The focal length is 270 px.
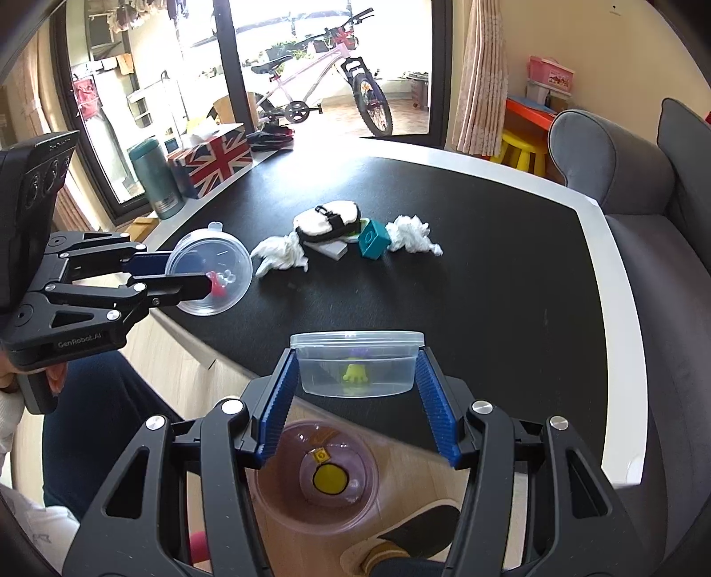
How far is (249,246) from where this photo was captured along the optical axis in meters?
0.34

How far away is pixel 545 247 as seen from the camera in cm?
30.7

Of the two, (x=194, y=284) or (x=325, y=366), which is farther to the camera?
(x=194, y=284)

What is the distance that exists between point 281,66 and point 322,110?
0.42 metres

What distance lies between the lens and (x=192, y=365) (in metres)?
0.72

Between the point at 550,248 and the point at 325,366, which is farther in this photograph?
the point at 550,248

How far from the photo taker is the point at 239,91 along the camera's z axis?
101.3 cm

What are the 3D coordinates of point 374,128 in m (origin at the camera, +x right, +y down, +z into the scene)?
(0.118, -0.952, 1.438)

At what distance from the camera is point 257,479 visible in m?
0.35

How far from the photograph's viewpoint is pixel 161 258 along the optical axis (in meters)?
0.15

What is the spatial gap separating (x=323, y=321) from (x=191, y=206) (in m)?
0.39

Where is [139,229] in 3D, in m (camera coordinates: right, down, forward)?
(-0.407, -0.111, 0.392)

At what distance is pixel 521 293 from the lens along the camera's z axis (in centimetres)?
26.2

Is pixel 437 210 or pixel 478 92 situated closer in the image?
pixel 437 210

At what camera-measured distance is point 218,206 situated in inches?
16.70

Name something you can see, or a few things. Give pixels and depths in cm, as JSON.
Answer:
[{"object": "Union Jack box", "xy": [213, 162], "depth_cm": 44.9}, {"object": "pinkish bin", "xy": [285, 488], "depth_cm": 43.8}, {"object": "green flask", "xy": [156, 178], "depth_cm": 36.9}]

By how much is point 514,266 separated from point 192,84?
3.31m

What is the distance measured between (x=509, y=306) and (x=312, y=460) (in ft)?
1.75
